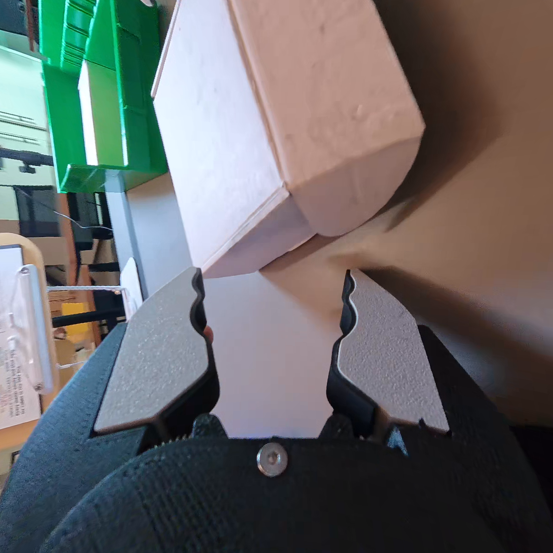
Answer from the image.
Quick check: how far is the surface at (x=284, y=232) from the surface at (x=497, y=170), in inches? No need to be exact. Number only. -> 4
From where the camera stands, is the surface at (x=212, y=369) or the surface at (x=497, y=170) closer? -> surface at (x=212, y=369)
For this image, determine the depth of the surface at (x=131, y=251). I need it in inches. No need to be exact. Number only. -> 21
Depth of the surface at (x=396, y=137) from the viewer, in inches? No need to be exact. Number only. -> 4
